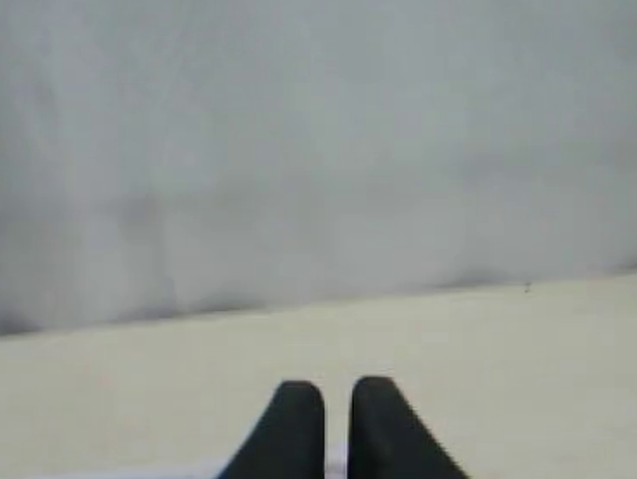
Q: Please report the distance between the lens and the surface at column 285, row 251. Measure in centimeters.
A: 74.5
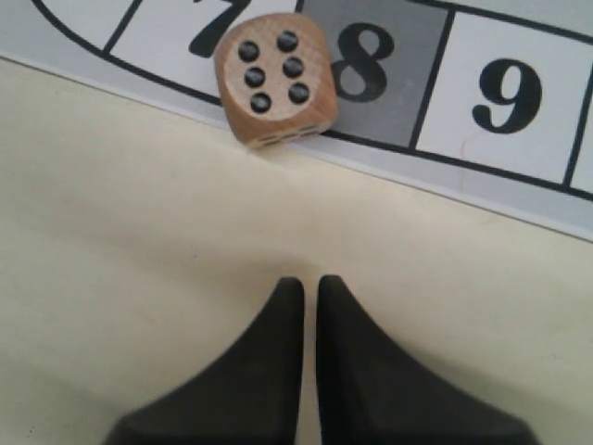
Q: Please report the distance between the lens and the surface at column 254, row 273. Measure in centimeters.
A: 14.1
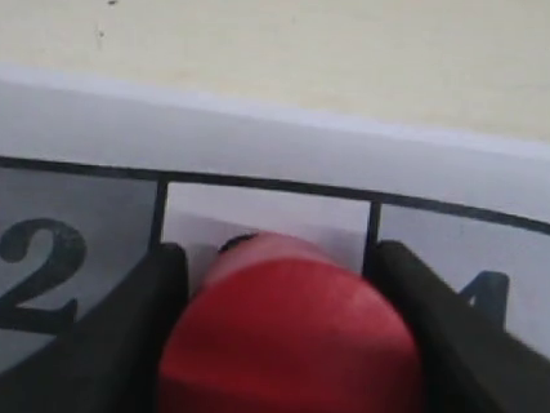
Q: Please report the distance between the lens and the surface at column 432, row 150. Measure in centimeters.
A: 13.9
